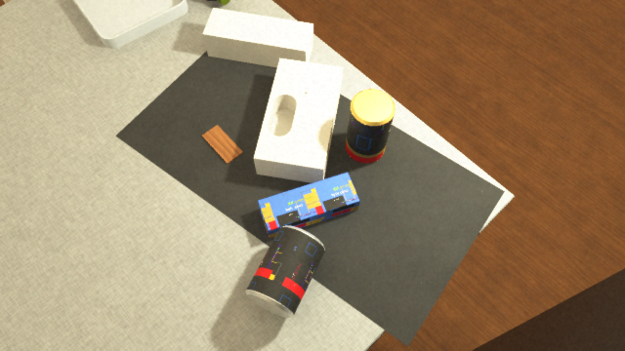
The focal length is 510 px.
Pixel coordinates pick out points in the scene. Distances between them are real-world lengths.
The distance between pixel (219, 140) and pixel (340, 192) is 23 centimetres.
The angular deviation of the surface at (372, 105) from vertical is 90°.
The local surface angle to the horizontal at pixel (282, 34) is 0°.
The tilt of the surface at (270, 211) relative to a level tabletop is 0°.
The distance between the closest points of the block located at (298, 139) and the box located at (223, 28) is 2 centimetres.
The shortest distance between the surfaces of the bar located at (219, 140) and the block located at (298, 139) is 3 centimetres.
